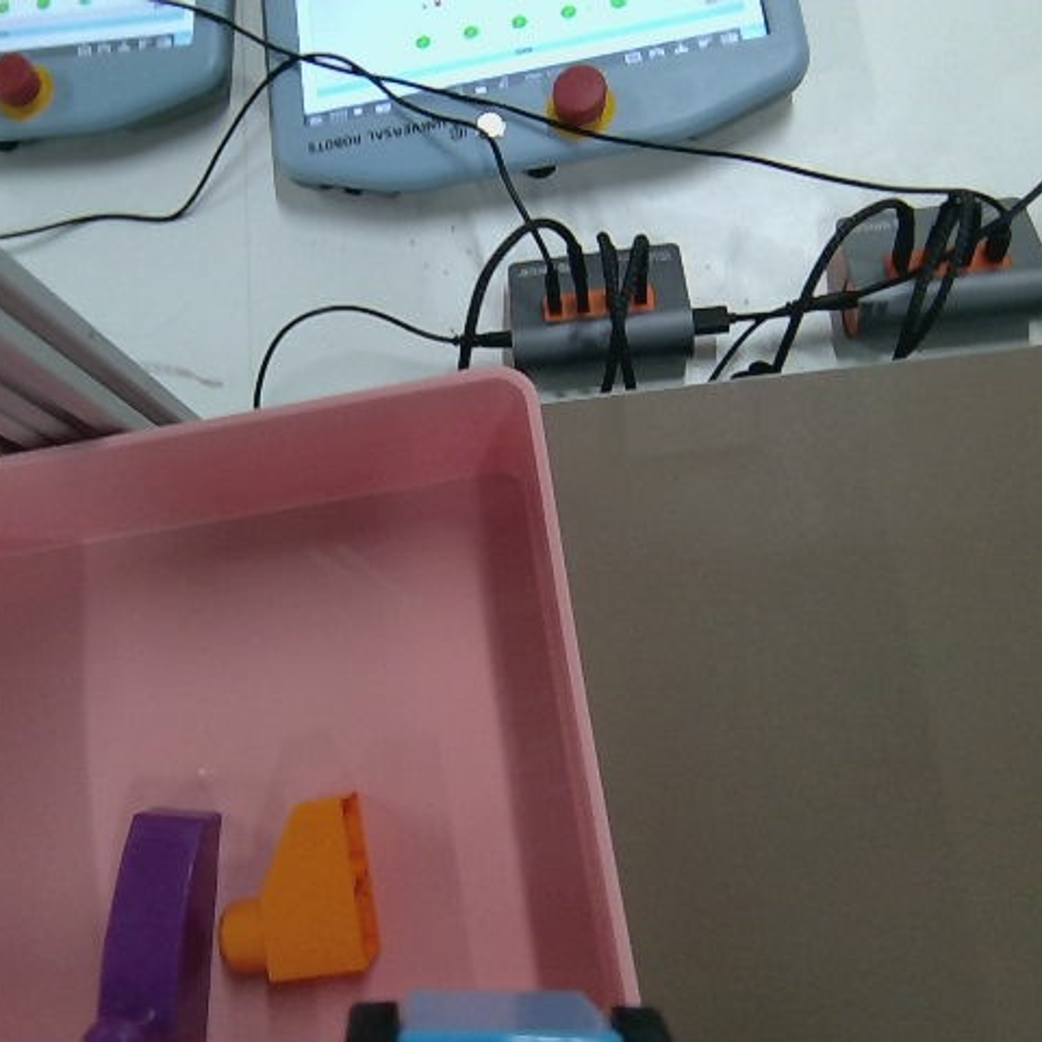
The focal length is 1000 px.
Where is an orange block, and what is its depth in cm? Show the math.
Location: (313, 921)
Edges: (284, 835), (304, 976)
Apparent size = √((304 − 284)² + (976 − 835)²) = 142 px
True size ≈ 5.2 cm
Depth = focal length × true size ÷ apparent size = 1000 × 5.2 ÷ 142 = 36.6 cm
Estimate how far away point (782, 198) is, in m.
0.559
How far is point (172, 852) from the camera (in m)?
0.393
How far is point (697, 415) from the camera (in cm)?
43.1
